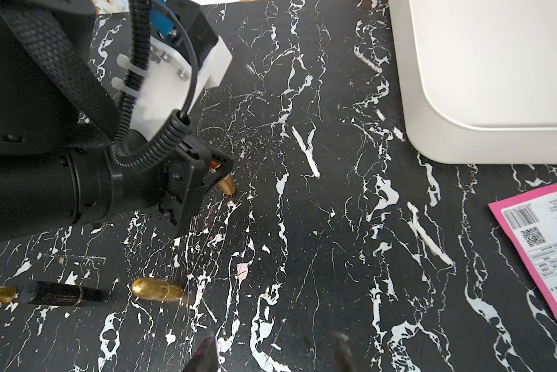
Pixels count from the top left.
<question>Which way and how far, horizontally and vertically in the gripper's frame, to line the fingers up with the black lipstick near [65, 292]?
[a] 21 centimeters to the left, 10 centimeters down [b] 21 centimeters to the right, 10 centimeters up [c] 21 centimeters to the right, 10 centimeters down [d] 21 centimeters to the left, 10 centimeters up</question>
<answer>a</answer>
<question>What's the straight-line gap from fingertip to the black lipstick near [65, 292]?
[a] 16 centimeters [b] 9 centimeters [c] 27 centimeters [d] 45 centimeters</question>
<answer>c</answer>
